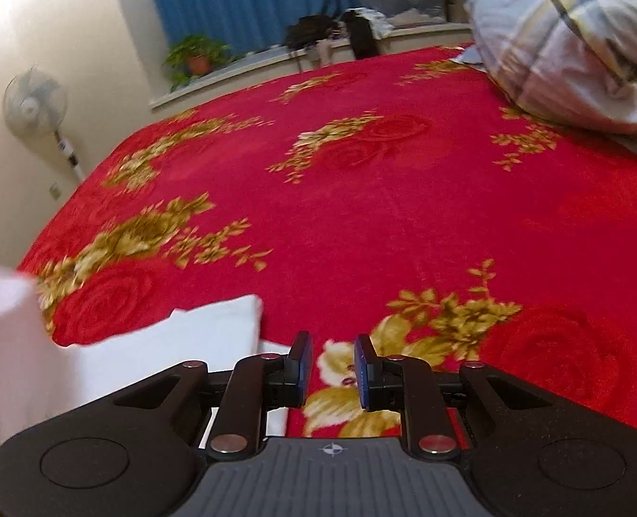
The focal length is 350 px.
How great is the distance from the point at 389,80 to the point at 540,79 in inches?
23.14

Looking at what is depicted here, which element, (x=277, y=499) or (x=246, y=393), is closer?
(x=277, y=499)

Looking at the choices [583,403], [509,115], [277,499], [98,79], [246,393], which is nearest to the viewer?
[277,499]

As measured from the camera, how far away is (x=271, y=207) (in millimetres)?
543

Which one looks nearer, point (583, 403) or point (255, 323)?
point (583, 403)

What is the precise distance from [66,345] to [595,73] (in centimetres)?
91.4

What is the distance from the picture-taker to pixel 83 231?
0.71 meters

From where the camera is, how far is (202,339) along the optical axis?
1.074 feet

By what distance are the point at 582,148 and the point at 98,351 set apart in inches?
31.59

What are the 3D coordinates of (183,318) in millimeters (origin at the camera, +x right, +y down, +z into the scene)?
(-145, 65, 357)

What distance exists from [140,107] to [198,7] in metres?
0.90

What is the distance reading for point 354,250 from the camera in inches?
16.31

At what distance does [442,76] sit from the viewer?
3.068ft

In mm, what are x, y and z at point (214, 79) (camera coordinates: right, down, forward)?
(-599, -1018, 1773)

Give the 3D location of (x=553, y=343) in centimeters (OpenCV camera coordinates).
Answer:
(20.4, 7.5, 25.3)

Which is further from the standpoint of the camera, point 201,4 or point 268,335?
point 201,4

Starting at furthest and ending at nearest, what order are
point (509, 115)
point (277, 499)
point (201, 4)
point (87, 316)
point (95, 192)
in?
1. point (201, 4)
2. point (95, 192)
3. point (509, 115)
4. point (87, 316)
5. point (277, 499)

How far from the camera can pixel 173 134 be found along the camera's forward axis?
1125mm

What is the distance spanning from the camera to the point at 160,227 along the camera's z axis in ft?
1.96

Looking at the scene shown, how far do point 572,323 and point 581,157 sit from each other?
1.220 ft

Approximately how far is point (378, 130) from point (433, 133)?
11.7cm

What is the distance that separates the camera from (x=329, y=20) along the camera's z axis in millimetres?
1680

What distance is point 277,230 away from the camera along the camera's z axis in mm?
487
